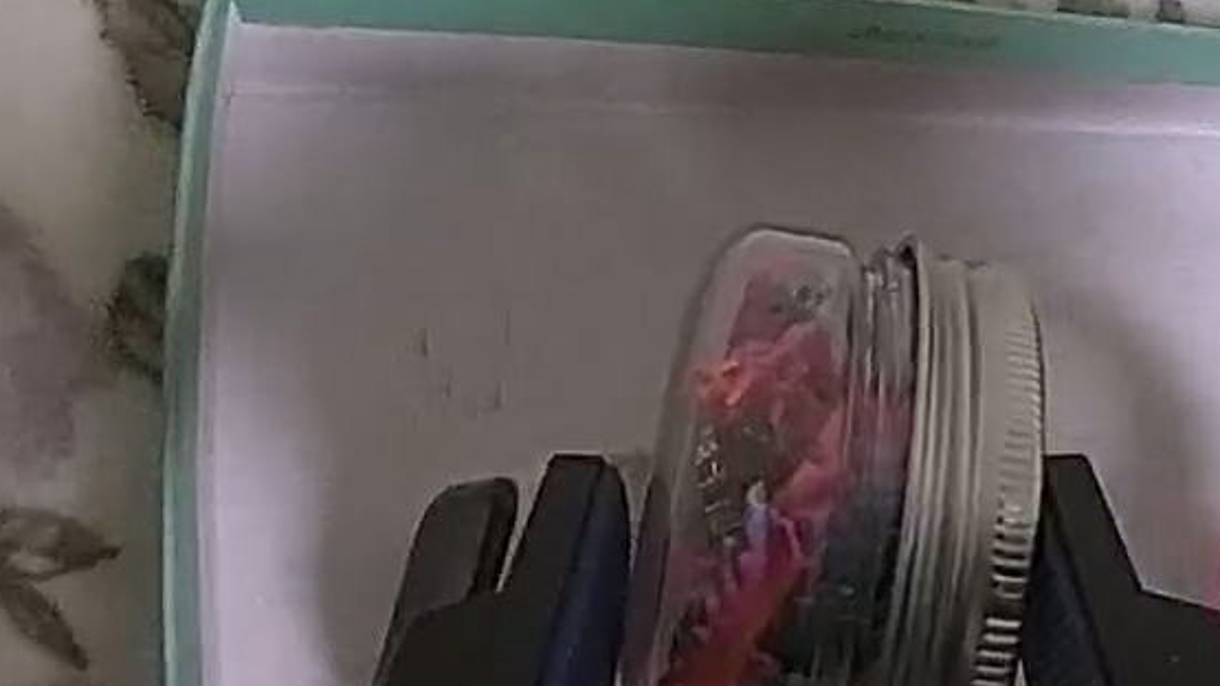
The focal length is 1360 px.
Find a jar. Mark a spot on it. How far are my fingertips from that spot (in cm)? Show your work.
Where the fingertips would meet: pixel (803, 503), depth: about 13.1 cm
Jar: pixel (829, 579), depth: about 9.9 cm
Ahead = object depth - fingertip depth = 9.9 - 13.1 = -3.2 cm
Right of the fingertips: about 0.2 cm
Down from the fingertips: about -0.2 cm
Straight-line distance = sqrt(ahead^2 + right^2 + down^2) = sqrt((-3.2)^2 + 0.2^2 + (-0.2)^2) = 3.2 cm
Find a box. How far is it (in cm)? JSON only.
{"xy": [451, 192], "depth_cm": 20.6}
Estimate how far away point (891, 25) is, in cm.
22.1
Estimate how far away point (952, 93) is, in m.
0.239
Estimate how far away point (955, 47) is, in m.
0.228
